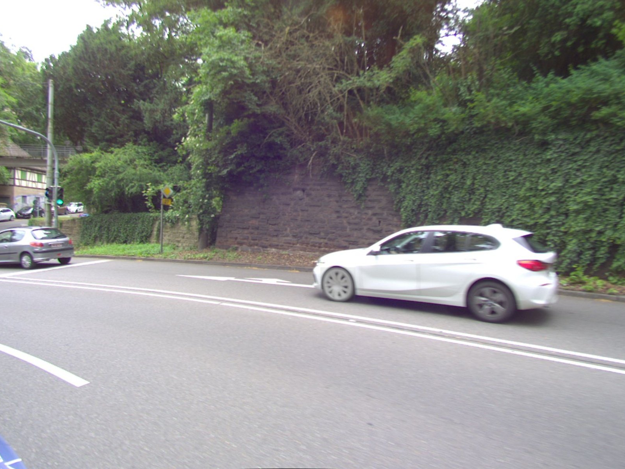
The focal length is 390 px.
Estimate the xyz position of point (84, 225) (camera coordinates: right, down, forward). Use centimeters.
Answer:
(-1247, -49, 2065)

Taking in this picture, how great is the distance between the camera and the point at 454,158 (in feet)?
35.8

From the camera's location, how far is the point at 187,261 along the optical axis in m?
14.0

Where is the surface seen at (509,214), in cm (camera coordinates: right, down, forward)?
(490, -49, 1002)

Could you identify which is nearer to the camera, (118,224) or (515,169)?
(515,169)

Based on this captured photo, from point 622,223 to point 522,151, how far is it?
8.50ft

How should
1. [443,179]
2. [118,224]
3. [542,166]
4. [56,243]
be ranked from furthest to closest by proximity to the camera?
1. [118,224]
2. [56,243]
3. [443,179]
4. [542,166]

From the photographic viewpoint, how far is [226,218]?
1529 centimetres

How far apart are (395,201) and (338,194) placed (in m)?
2.08

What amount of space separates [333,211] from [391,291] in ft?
21.6

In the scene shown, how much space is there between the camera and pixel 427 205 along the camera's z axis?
11.3m

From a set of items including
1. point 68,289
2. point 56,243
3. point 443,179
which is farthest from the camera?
point 56,243

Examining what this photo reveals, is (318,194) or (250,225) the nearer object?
(318,194)

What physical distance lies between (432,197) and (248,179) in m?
6.87

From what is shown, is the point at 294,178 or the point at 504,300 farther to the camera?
the point at 294,178

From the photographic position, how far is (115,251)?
1619cm

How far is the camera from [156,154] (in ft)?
71.1

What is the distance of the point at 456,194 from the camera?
35.4 feet

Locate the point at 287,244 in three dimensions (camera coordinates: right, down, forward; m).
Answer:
(-0.92, 0.34, 14.07)

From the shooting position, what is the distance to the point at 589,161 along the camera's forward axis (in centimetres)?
900

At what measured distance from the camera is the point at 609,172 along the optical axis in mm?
8736

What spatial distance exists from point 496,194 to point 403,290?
16.6 ft

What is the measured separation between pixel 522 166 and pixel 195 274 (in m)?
9.11
